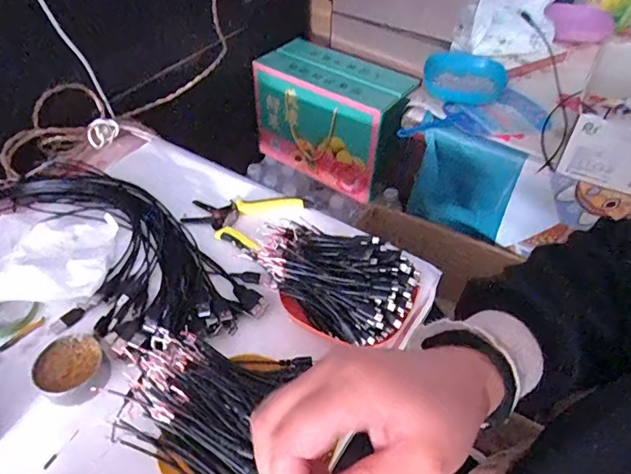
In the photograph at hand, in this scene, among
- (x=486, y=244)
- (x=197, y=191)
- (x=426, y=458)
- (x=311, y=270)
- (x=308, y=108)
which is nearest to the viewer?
(x=426, y=458)

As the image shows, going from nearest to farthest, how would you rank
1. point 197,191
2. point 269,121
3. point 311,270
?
1. point 311,270
2. point 197,191
3. point 269,121

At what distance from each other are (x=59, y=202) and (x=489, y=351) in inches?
23.11

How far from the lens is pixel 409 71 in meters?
1.019

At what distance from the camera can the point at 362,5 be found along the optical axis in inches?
38.55

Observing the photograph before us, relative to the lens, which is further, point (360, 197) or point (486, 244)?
point (360, 197)

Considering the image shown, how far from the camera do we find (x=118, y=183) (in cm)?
66.2

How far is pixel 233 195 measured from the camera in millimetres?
665

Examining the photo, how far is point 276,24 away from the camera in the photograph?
40.93 inches

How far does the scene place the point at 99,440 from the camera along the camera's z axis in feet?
1.409

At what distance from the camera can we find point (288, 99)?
1021mm

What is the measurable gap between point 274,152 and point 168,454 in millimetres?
851

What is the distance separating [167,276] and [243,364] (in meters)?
0.161

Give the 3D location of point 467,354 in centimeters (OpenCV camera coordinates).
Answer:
(8.4, 6.5, 26.3)

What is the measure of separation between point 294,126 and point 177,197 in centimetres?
46.4

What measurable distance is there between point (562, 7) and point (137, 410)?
1.029 m

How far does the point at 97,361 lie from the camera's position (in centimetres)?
47.4

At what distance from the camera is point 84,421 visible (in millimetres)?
441

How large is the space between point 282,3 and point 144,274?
739mm

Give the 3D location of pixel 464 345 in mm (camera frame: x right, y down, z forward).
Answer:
(84, 61, 268)

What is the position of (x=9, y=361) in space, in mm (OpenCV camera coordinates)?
(-314, 128, 488)

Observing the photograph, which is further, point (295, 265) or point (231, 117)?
point (231, 117)

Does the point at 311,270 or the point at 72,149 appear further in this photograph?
the point at 72,149
